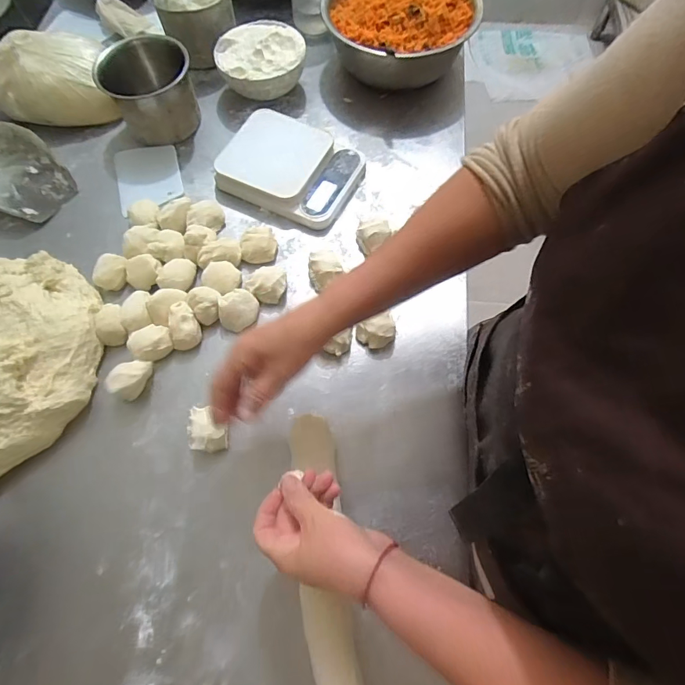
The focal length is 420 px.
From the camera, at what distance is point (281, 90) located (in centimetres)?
67.3

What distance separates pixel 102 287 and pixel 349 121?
0.457m

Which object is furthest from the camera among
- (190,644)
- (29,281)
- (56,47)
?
(56,47)

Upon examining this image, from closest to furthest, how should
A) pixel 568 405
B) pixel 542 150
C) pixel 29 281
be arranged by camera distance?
pixel 568 405
pixel 542 150
pixel 29 281

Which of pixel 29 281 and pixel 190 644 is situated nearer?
pixel 190 644

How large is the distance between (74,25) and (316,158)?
65.4 cm

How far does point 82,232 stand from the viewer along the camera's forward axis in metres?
0.622

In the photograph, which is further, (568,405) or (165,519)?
(165,519)

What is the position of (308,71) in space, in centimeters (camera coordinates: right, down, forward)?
(-6.0, -47.8, 74.8)

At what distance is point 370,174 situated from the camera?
2.118 feet

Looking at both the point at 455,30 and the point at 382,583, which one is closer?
the point at 382,583

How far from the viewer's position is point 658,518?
17.0 centimetres

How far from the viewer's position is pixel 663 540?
168mm

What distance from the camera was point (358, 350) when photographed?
0.526 m

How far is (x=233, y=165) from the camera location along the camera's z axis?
0.616 m

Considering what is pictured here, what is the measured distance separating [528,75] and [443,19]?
4.690 feet

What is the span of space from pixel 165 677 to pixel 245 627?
0.086 m

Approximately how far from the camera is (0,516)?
47.8 cm

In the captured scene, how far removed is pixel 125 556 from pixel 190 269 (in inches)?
13.67

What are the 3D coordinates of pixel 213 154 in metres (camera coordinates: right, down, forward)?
(-0.204, -0.299, 0.673)

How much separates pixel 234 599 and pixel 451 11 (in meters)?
0.855

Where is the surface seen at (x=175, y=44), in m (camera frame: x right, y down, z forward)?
(-0.257, -0.458, 0.653)

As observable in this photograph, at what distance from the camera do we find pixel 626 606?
197mm
